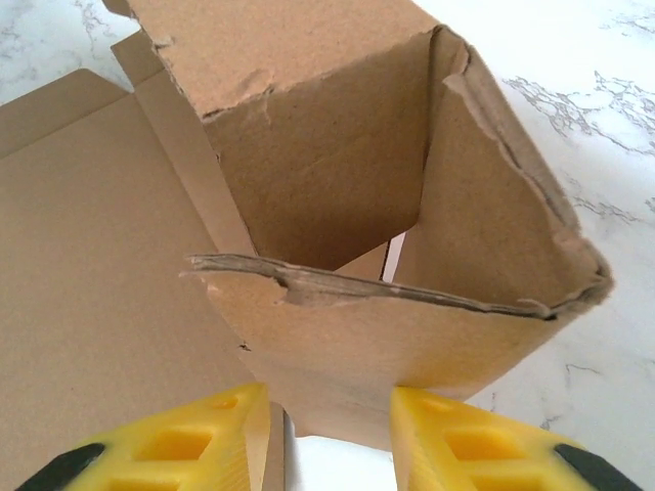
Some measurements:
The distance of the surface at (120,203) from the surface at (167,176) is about 0.04 meters.
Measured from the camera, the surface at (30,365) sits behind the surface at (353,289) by 0.17 meters.
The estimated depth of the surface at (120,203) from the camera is 0.27 meters.
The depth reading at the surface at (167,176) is 0.28 meters.
